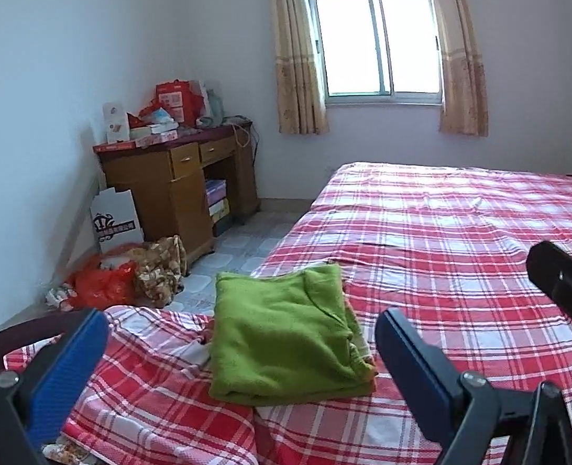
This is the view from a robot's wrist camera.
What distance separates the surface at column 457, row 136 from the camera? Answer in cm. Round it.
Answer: That's 211 cm.
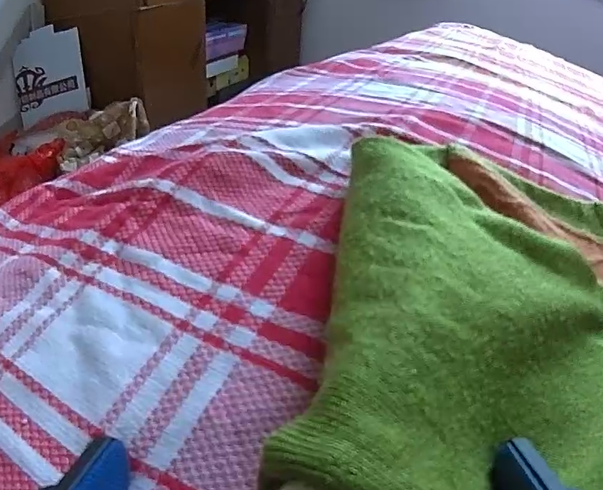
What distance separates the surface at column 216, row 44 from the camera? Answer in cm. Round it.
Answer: That's 163 cm.
